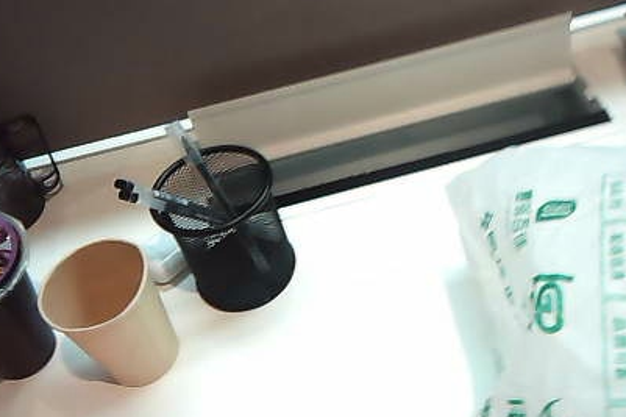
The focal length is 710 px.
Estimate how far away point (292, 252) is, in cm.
58.1
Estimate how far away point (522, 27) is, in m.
0.663
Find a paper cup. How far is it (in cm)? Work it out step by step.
Pixel: (99, 299)
Edge pixels: (67, 258), (171, 363)
Apparent size = sqrt((171 - 67)^2 + (363 - 258)^2) = 148 px
True size ≈ 10.6 cm
Depth = focal length * true size / apparent size = 710 * 10.6 / 148 = 50.9 cm
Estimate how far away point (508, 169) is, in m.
0.444
